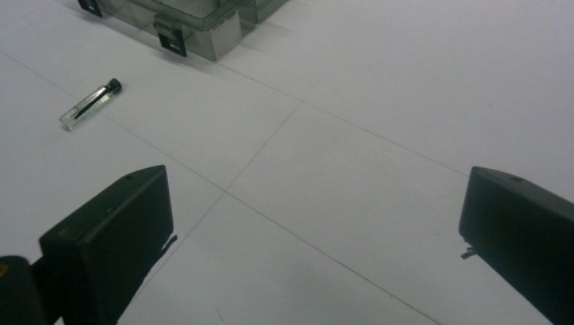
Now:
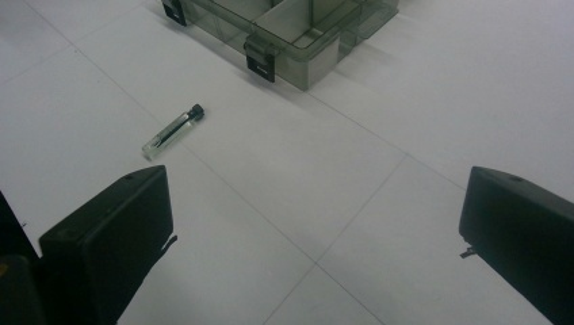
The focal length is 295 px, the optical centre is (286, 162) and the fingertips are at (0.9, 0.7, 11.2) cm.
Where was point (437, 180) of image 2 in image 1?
[327, 118]
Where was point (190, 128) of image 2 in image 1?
[108, 100]
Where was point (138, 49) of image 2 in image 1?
[54, 39]
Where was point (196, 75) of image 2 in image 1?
[114, 57]
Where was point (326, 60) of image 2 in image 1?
[230, 32]
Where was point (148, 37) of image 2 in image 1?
[63, 28]
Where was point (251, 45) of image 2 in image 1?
[159, 23]
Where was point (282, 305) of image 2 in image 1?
[196, 227]
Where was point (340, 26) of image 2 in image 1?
[237, 2]
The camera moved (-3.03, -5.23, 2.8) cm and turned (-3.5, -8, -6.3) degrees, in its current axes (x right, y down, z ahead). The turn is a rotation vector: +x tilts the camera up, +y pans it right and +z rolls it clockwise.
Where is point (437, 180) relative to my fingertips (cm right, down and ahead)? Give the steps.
In image 1: (327, 118)
Lens distortion: small
Without the rotation = (327, 118) rotated by (3.5, 8, 6.3) degrees = (377, 105)
Shift in y = 105 - 180 = -75 px
Pixels from centre = 105 - 162 = -57 px
Depth = (focal length * move down - pixels from centre * move ahead) / shift = (295 * (-5.23) - (-57) * 2.8) / (-75) = (-1542.85 - (-159.6)) / (-75) = -1383.25 / (-75) = 18.4 cm
Right of the camera = (x - centre x) * depth / focal length = (437 - 286) * 18.4 / 295 = 9.4 cm
Down from the camera = (y - centre y) * depth / focal length = (180 - 162) * 18.4 / 295 = 1.1 cm
Offset = (right, down, depth) - fingertips = (9.4, 1.1, 18.4) - (0.9, 0.7, 11.2) = (8.5, 0.4, 7.2) cm
Between the fingers? no
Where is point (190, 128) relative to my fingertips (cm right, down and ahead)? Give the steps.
In image 1: (108, 100)
Lens distortion: small
Without the rotation = (108, 100) rotated by (3.5, 8, 6.3) degrees = (166, 70)
Shift in y = 70 - 128 = -58 px
Pixels from centre = 70 - 162 = -92 px
Depth = (focal length * move down - pixels from centre * move ahead) / shift = (295 * (-5.23) - (-92) * 2.8) / (-58) = (-1542.85 - (-257.6)) / (-58) = -1285.25 / (-58) = 22.2 cm
Right of the camera = (x - centre x) * depth / focal length = (190 - 286) * 22.2 / 295 = -7.2 cm
Down from the camera = (y - centre y) * depth / focal length = (128 - 162) * 22.2 / 295 = -2.6 cm
Offset = (right, down, depth) - fingertips = (-7.2, -2.6, 22.2) - (0.9, 0.7, 11.2) = (-8.1, -3.3, 11.0) cm
Between the fingers? no
